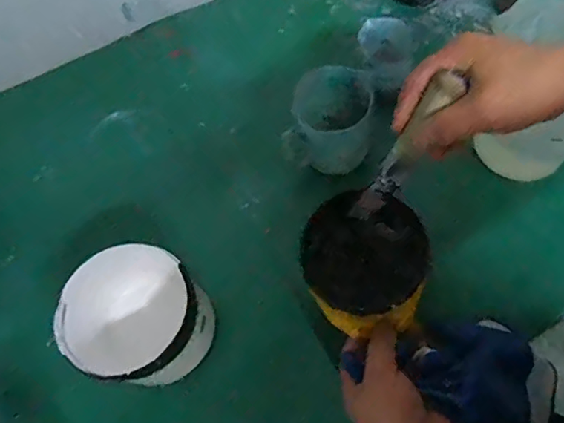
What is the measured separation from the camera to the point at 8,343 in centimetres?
60.6

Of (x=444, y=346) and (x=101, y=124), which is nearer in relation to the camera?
(x=444, y=346)

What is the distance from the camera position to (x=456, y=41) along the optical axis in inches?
13.79

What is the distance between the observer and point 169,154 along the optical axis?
27.74 inches

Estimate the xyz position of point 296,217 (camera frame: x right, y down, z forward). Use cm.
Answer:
(2.1, 0.7, 64.5)

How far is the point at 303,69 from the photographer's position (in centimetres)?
73.6

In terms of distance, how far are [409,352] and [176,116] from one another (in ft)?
1.50

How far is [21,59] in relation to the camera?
837 mm

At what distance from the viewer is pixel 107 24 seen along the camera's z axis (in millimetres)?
824

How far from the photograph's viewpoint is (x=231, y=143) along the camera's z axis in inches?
27.14

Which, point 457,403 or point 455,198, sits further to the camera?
point 455,198

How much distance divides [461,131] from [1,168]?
1.984 ft

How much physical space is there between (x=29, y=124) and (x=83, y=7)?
0.668 feet

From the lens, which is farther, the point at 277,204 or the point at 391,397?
the point at 277,204

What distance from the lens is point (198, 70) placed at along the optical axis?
0.75m

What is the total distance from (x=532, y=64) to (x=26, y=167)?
631 millimetres

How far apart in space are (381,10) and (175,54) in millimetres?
313

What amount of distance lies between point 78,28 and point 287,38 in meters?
0.33

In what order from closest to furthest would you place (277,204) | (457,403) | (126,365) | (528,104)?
(528,104)
(457,403)
(126,365)
(277,204)

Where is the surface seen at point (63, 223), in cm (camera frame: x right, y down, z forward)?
(-26.8, 1.4, 66.8)

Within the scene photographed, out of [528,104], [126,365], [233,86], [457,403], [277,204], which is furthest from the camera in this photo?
[233,86]

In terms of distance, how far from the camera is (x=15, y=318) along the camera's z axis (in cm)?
61.8

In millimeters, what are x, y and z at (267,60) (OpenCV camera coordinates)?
(-19, -223, 739)
